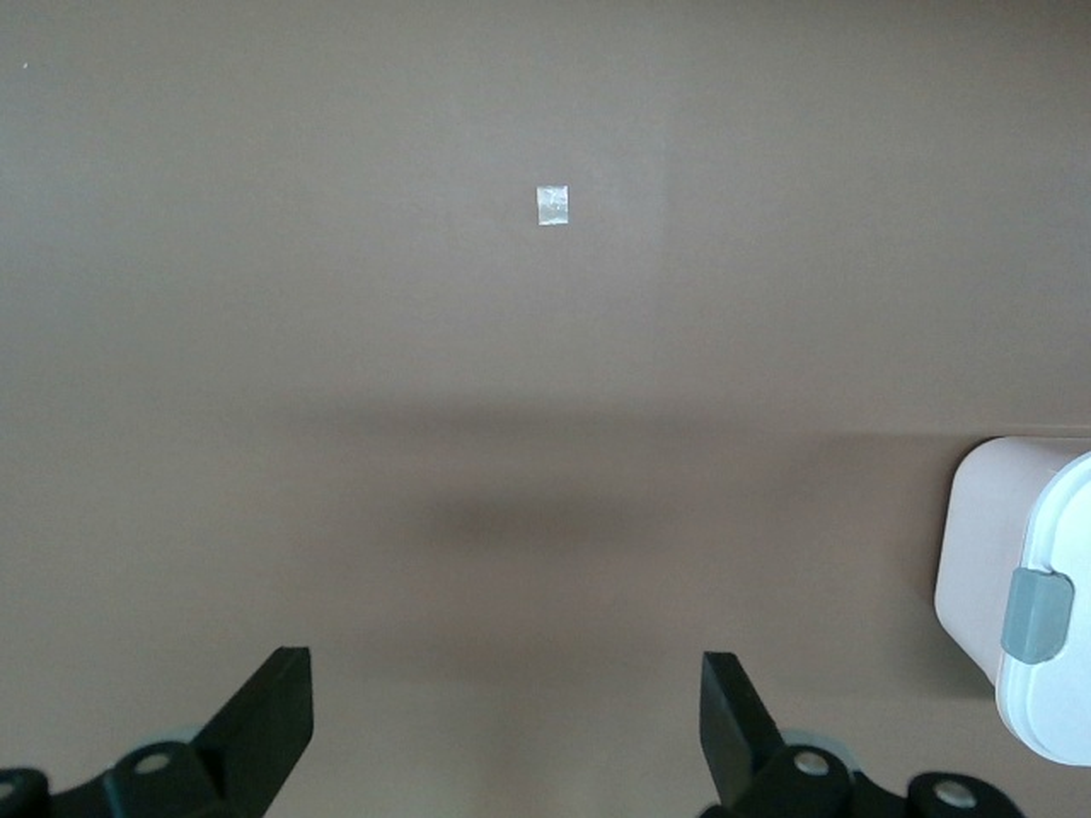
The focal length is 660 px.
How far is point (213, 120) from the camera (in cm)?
51.2
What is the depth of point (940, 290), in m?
0.546
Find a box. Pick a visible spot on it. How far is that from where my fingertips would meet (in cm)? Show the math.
Where the fingertips would meet: pixel (509, 666), depth ≈ 16.4 cm
Box: pixel (1032, 597), depth ≈ 44.6 cm
Forward = object depth − fingertip depth = 44.6 − 16.4 = 28.2 cm
Right of the fingertips ≈ 33.9 cm
Down from the fingertips ≈ 6.1 cm
Total distance = √(forward² + right² + down²) = √(28.2² + 33.9² + 6.1²) = 44.5 cm
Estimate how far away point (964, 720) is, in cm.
63.9
